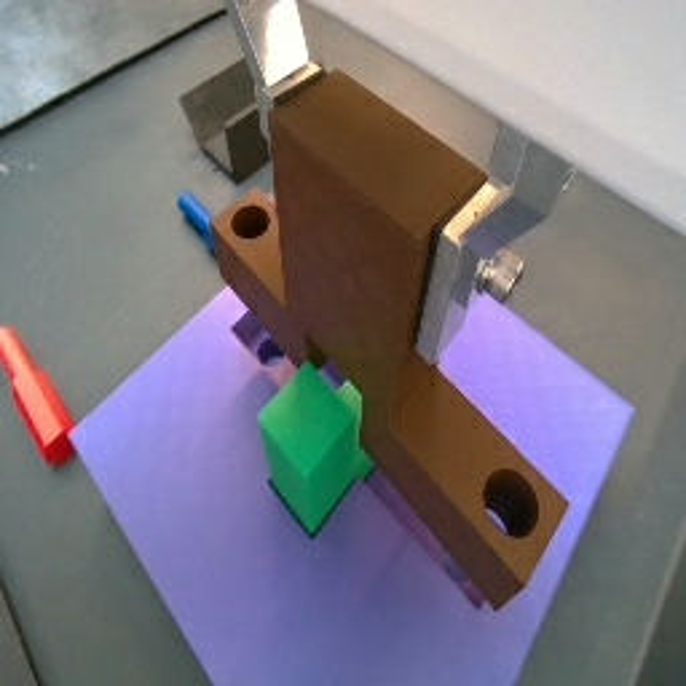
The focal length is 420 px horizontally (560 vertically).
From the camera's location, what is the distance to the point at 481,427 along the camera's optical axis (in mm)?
169

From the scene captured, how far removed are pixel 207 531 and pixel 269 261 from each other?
4.20 inches

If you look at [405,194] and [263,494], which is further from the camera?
[263,494]

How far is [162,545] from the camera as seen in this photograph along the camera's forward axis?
0.21 metres

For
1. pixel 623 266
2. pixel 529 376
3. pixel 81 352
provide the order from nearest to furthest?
pixel 529 376
pixel 81 352
pixel 623 266

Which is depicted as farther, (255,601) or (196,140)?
(196,140)

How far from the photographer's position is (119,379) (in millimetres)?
314

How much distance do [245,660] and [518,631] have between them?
124mm

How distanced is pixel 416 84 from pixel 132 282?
1.178 feet

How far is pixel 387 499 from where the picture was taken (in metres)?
0.24

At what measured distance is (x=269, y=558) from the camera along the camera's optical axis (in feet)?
0.67

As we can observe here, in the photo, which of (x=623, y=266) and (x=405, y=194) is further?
(x=623, y=266)

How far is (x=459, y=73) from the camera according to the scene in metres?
0.07

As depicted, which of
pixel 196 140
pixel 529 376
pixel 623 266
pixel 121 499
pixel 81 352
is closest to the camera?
pixel 121 499

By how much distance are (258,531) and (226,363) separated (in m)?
0.08

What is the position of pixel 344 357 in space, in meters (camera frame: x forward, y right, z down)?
(0.170, 0.004, 0.004)

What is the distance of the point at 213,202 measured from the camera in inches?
15.83

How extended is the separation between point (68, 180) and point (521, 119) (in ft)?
1.54

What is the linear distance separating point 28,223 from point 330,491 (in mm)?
368

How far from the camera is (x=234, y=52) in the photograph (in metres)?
0.53

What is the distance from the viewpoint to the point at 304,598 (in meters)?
0.20

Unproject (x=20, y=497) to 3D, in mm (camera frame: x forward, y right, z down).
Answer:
(273, -207, 75)

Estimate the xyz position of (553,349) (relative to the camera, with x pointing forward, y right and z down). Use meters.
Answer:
(0.260, 0.136, 0.002)
